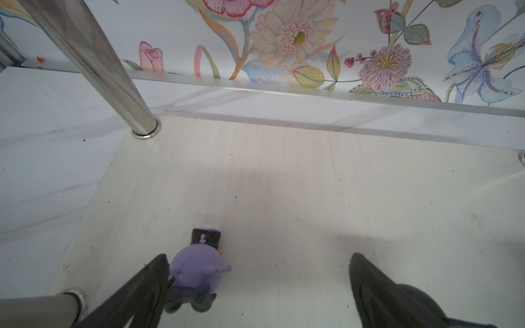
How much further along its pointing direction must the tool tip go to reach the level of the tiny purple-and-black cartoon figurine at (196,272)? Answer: About 1.3 centimeters
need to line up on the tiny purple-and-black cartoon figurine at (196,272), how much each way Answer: Left: 3.9 centimeters, then down: 2.4 centimeters
